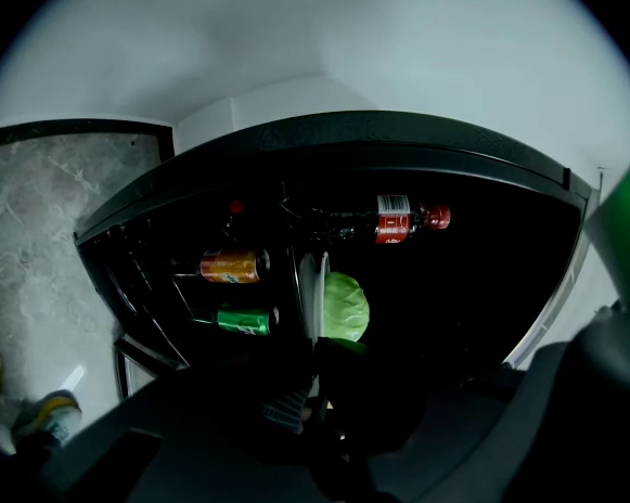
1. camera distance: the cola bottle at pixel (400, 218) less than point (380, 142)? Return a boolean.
False
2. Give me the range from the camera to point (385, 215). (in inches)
5
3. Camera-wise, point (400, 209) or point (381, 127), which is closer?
point (381, 127)
